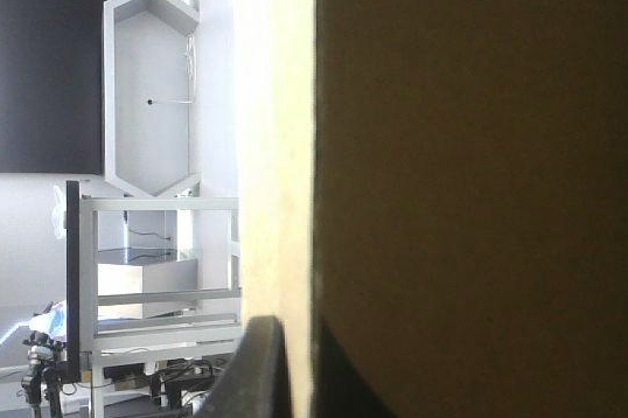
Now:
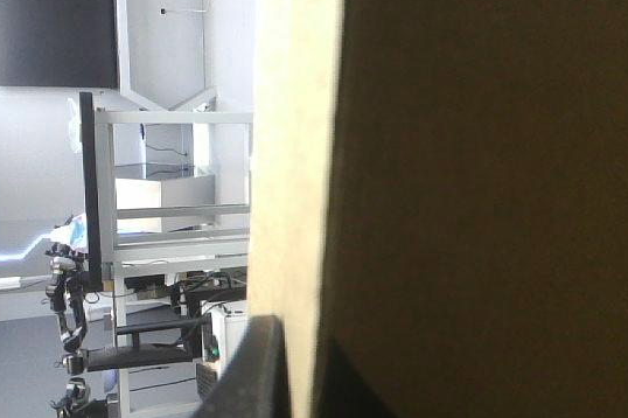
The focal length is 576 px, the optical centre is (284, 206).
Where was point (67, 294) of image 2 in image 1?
[43, 386]
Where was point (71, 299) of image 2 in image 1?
[47, 391]
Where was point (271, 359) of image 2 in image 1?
on the gripper
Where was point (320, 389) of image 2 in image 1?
on the gripper
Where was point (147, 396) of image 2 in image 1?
out of view
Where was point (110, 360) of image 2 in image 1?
out of view
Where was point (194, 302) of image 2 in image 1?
[174, 393]
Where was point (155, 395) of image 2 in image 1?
out of view
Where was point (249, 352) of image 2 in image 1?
on the gripper
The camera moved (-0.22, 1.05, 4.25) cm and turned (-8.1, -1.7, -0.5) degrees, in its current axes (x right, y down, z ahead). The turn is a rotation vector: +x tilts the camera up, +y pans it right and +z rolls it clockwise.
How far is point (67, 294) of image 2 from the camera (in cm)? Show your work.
Match in image 1: (43, 386)
Lens distortion: small
With the camera's turn undone = (43, 386) rotated by (8.1, 1.7, 0.5) degrees = (69, 296)
Parallax in x = 69 - 67 = 2 px, too small to triangulate
Estimated depth ≈ 290.4 cm
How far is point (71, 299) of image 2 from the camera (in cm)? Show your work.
Match in image 1: (47, 391)
Lens distortion: small
With the camera's turn undone = (47, 391) rotated by (8.1, 1.7, 0.5) degrees = (73, 301)
Parallax in x = 73 - 71 = 2 px, too small to triangulate
Estimated depth ≈ 289.5 cm
